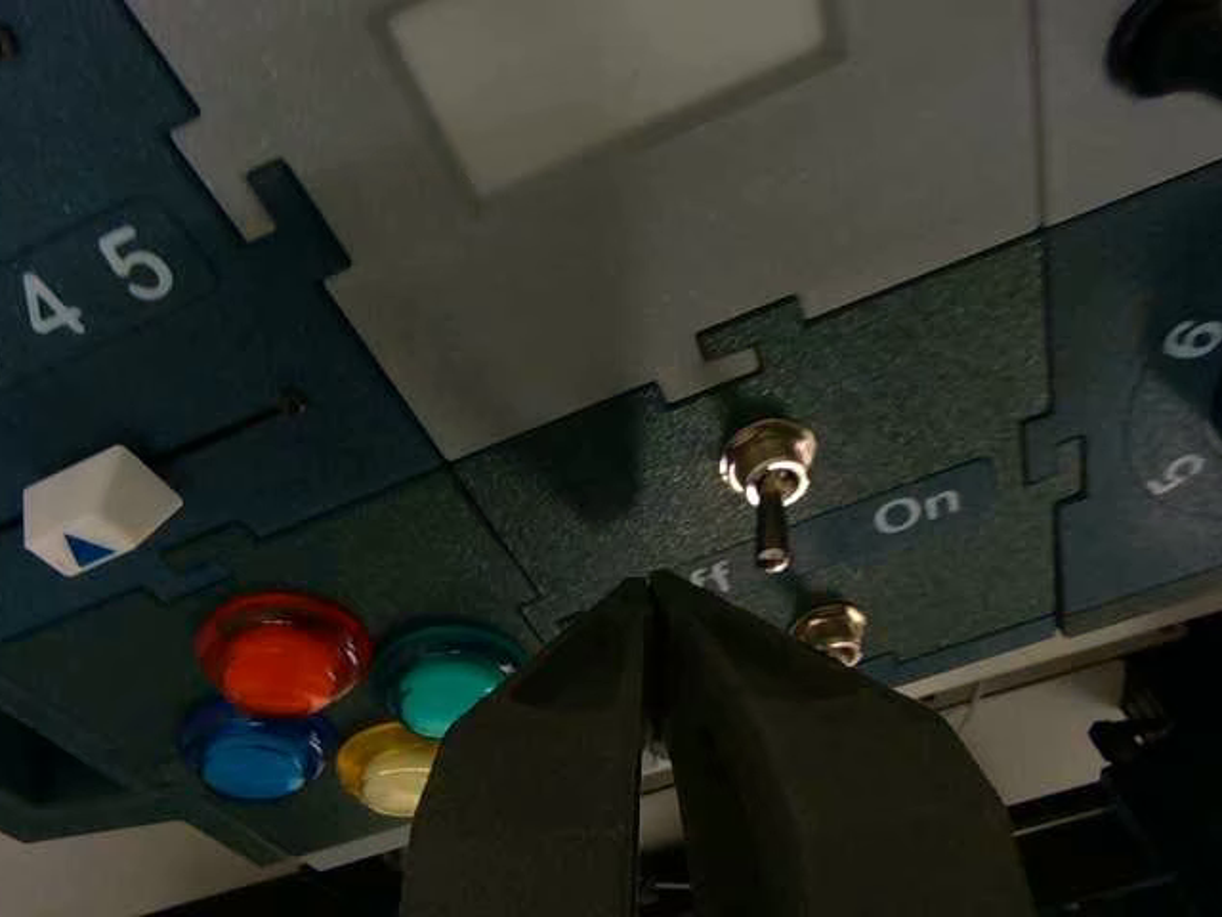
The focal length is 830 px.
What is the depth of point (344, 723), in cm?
18.0
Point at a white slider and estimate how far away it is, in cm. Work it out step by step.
Position in the image: (100, 509)
Edges: (74, 463), (118, 556)
Span in pixels = √((118 - 74)² + (556 - 463)²) = 103 px
Physical span ≈ 1.6 cm
Depth = focal length × physical span / span in pixels = 830 × 1.6 / 103 = 12.9 cm
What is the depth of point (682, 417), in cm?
13.7
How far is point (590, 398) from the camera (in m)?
0.133
